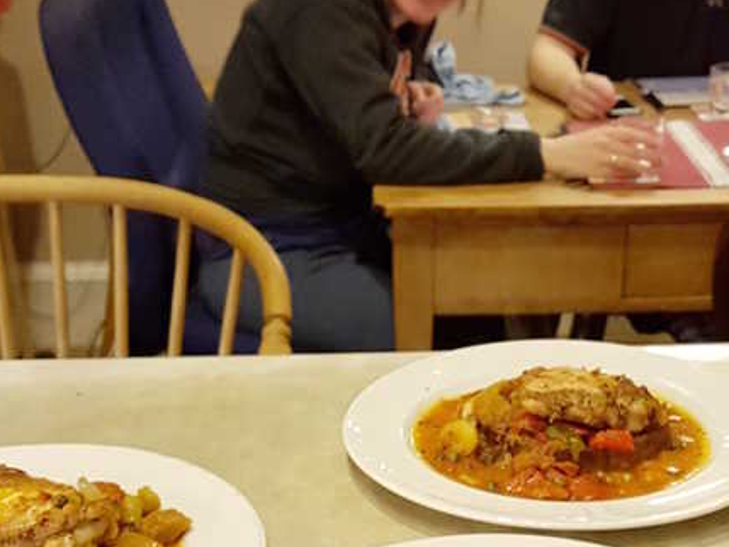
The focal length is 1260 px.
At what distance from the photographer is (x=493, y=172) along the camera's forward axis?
2277mm

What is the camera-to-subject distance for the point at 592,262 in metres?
2.26

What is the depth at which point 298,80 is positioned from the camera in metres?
2.44

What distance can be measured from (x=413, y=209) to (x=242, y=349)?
0.47m

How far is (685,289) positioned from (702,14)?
1.12 m

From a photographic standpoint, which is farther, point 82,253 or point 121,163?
point 82,253

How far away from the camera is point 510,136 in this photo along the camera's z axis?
7.52 ft

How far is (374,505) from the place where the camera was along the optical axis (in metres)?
1.08

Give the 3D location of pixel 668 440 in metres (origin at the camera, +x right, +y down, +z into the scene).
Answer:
(0.28, 0.15, 1.15)

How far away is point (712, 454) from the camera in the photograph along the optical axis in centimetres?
111

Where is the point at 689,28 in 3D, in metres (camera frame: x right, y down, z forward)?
(0.81, -0.61, 3.15)

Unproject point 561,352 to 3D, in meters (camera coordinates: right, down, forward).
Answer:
(0.21, 0.08, 1.32)

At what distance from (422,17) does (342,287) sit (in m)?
0.56

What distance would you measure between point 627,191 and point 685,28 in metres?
1.08

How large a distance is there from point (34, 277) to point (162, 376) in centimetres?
289

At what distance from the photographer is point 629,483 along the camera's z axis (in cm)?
109

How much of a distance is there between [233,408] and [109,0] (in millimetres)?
1566

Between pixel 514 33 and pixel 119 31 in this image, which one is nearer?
pixel 119 31

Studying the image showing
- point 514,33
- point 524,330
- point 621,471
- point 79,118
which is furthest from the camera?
point 514,33

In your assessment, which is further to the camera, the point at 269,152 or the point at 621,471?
the point at 269,152

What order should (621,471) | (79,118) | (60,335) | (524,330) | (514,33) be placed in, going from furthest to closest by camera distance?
(514,33), (524,330), (79,118), (60,335), (621,471)

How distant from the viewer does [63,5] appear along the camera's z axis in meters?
2.47

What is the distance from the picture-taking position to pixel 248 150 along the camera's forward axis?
2581 mm
